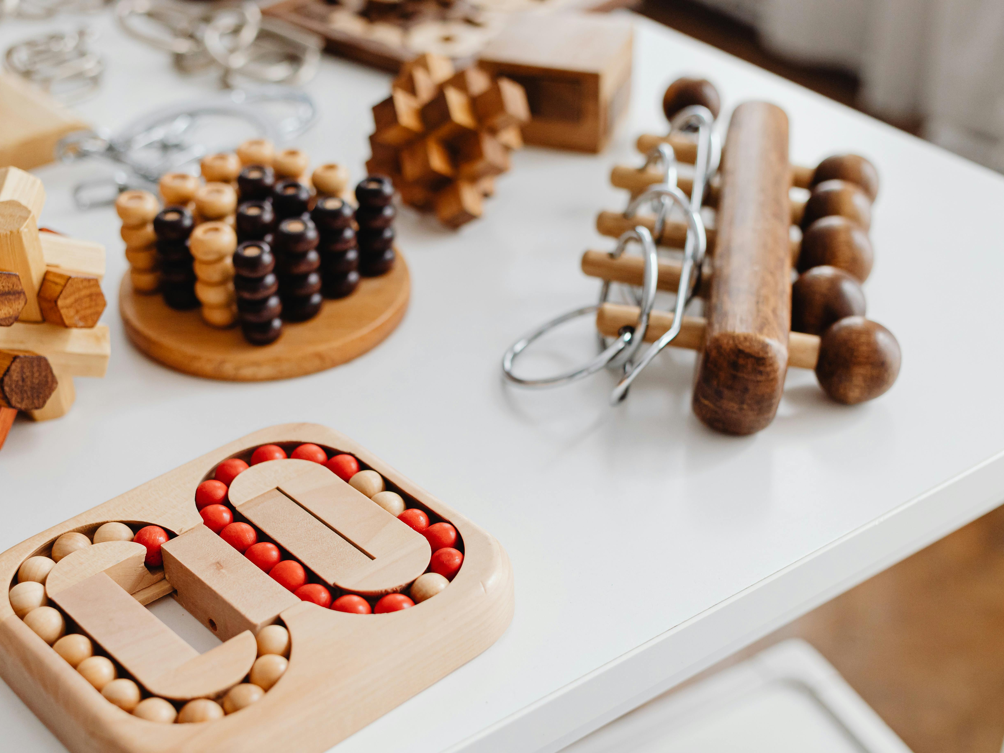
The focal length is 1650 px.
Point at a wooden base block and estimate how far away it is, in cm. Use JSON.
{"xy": [279, 358], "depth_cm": 52.7}
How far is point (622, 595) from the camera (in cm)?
45.7
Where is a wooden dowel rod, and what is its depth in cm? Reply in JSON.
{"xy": [695, 333], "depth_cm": 51.0}
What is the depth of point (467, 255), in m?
0.596
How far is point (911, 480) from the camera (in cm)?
49.0
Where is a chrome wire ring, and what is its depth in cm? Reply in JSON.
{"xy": [610, 349], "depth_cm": 52.1}
